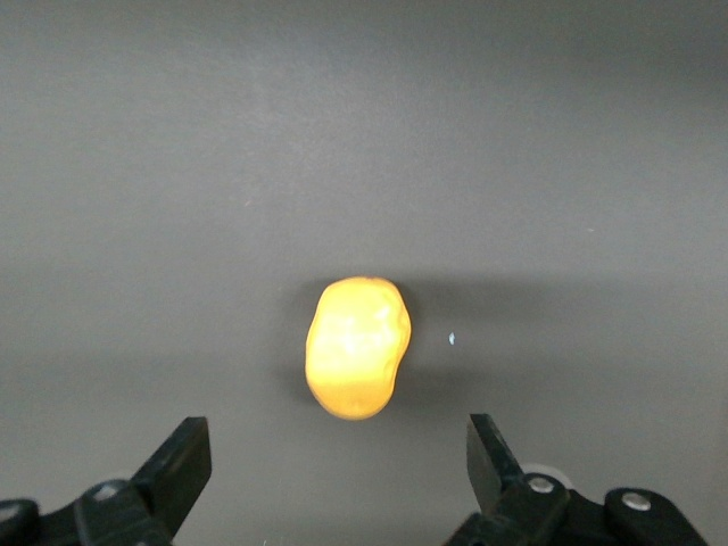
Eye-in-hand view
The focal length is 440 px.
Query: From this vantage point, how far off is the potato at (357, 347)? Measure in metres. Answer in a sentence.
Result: Looking through the camera, the potato at (357, 347) is about 0.263 m away.
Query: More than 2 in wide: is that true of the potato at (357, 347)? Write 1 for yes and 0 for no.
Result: 1
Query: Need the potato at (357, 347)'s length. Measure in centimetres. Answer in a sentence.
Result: Measured along its longest side, the potato at (357, 347) is about 9.2 cm.
